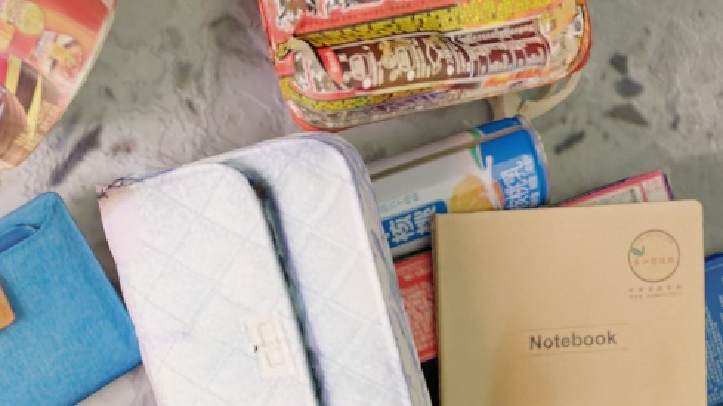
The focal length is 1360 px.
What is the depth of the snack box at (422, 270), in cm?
76.0
